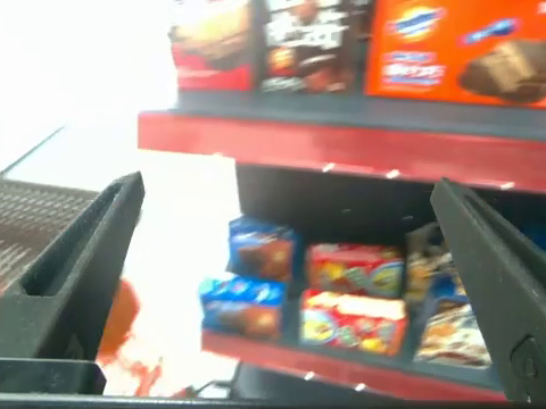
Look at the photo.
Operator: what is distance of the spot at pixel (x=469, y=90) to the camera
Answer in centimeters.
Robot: about 37.6cm
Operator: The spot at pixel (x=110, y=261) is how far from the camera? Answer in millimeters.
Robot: about 99mm
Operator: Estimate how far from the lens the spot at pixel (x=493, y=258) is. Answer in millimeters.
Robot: about 93mm
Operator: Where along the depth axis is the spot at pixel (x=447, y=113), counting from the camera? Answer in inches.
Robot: about 14.7in
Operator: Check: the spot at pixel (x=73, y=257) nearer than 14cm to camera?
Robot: yep
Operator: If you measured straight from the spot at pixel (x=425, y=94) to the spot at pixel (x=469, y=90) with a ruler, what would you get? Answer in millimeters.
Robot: about 39mm
